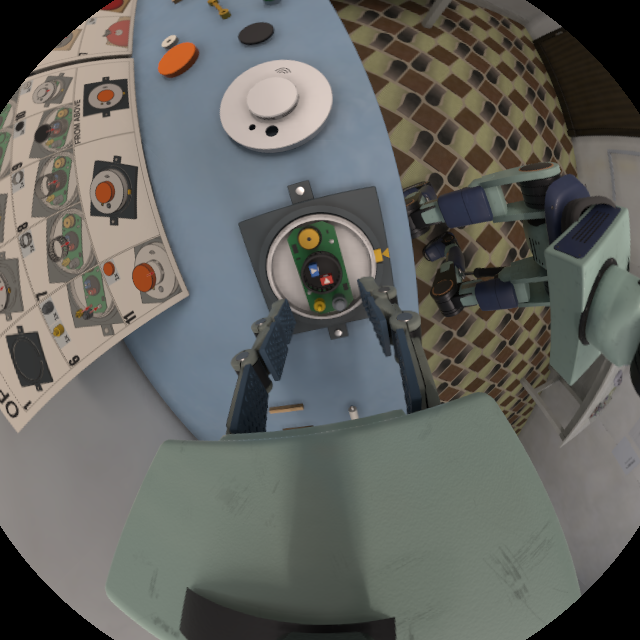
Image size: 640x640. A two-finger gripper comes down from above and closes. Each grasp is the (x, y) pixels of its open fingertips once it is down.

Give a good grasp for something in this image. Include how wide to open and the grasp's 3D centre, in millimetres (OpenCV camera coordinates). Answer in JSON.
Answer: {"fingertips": [[231, 45], [283, 27]], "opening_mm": 66, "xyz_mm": [-76, -344, 109]}

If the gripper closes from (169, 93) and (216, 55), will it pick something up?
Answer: No

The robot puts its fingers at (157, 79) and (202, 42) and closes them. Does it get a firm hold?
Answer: Yes

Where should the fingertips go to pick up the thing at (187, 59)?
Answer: [[158, 81], [202, 42]]

